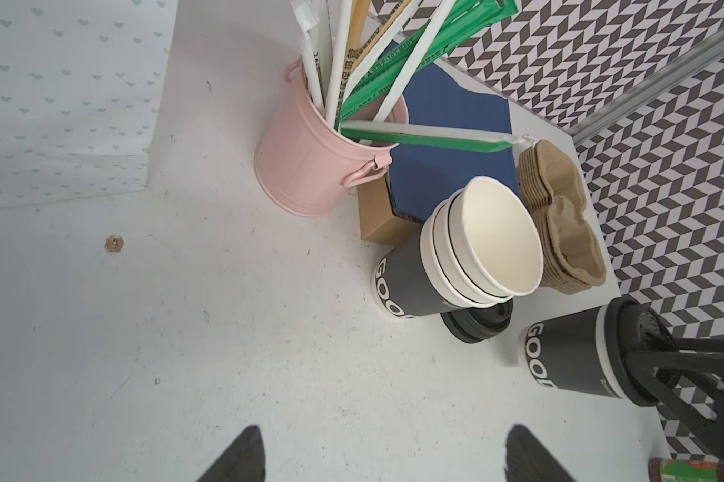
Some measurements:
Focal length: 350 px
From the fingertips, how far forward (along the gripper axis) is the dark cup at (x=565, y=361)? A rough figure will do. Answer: 19cm.
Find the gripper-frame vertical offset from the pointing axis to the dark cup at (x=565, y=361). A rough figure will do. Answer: 17cm down.
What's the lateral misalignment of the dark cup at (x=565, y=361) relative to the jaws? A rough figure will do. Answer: 19cm to the right.
